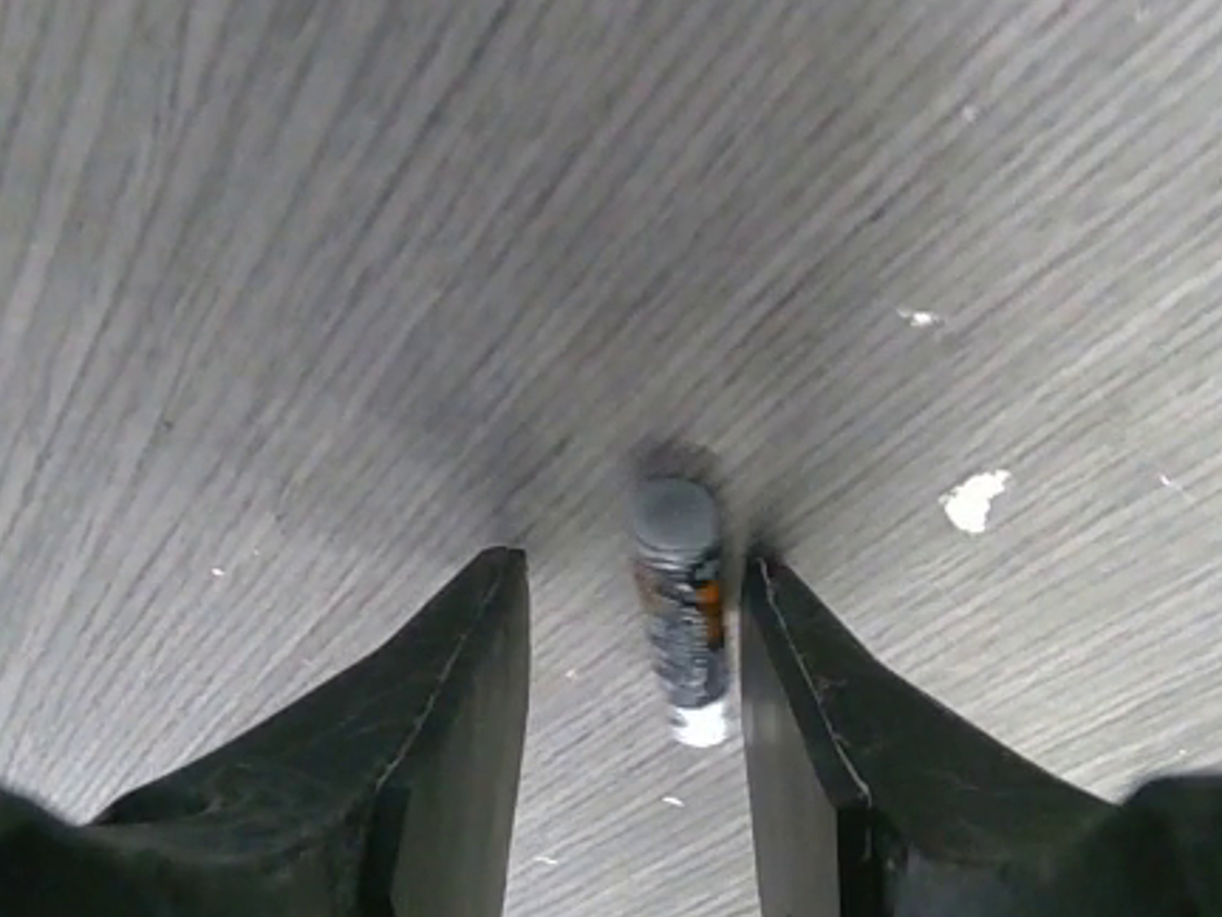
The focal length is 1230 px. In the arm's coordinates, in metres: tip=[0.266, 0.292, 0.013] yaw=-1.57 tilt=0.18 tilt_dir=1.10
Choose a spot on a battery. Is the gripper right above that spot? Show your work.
Battery: at (680, 536)
Going straight down, the gripper lands at: (632, 586)
Offset right in the picture ≈ 0.006 m
Offset up in the picture ≈ 0.014 m
Picture right, in the arm's axes = (cos(yaw), sin(yaw)) = (cos(-1.57), sin(-1.57)) = (0.001, -1.000)
Picture up, in the arm's axes = (-sin(yaw), cos(yaw)) = (1.000, 0.001)
Move = offset right × picture right + offset up × picture up = 0.006 × (0.001, -1.000) + 0.014 × (1.000, 0.001) = (0.014, -0.006) m
New position = tip + move = (0.266, 0.292) + (0.014, -0.006) = (0.280, 0.286) m
Length of the move = √(0.014² + (-0.006)²) = 0.015 m
Lined up (within 0.02 m)? 0.015 < 0.02, so yes
